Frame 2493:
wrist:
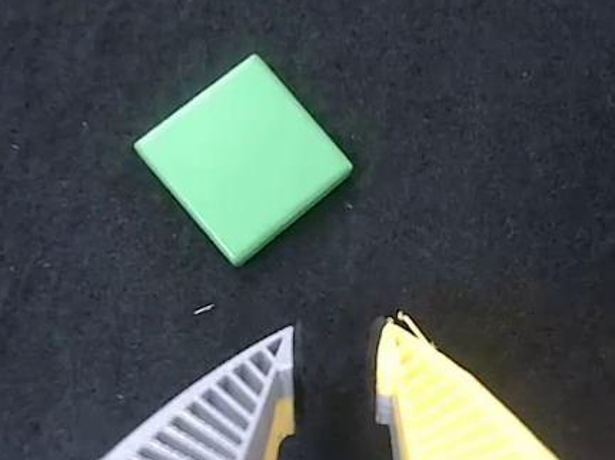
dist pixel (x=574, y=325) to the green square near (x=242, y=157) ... 3 in
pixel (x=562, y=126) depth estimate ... 6 in
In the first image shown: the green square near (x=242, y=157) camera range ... 6 in
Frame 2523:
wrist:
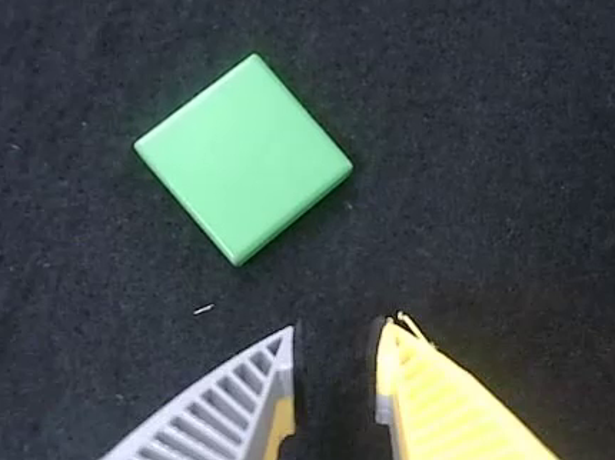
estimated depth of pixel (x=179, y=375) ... 6 in
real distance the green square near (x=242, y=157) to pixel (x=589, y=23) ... 4 in
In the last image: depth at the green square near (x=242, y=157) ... 6 in
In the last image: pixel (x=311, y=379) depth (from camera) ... 6 in
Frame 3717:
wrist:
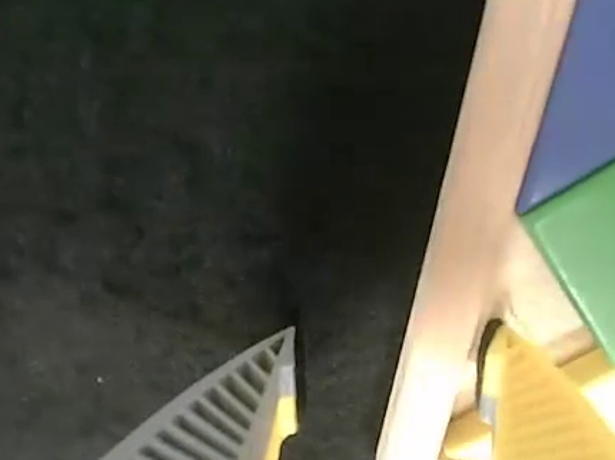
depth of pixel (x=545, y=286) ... 5 in
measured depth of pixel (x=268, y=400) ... 4 in
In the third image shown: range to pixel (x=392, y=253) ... 5 in
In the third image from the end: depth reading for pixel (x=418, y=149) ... 6 in
